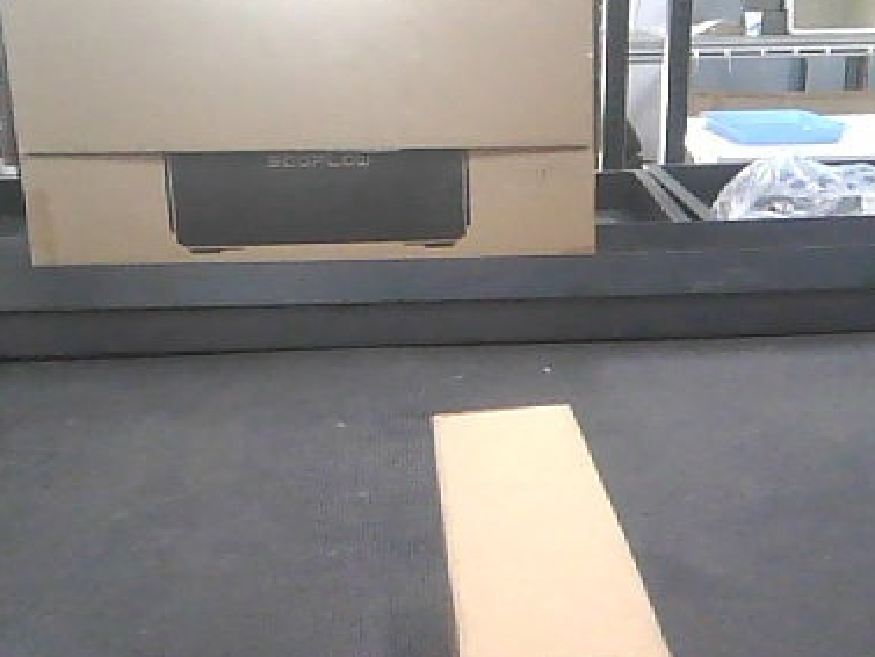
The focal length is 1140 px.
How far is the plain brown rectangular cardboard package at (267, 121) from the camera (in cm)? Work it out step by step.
Real span ~ 46.1 cm
Opposite edges: (16, 124), (591, 118)
Span in pixels = sqrt((591 - 16)**2 + (124 - 118)**2) = 575 px
Distance = focal length * real span / span in pixels = 1140 * 46.1 / 575 = 91.4 cm
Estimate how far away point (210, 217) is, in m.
0.947
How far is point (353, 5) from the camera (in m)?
0.902
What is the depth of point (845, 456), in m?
0.768
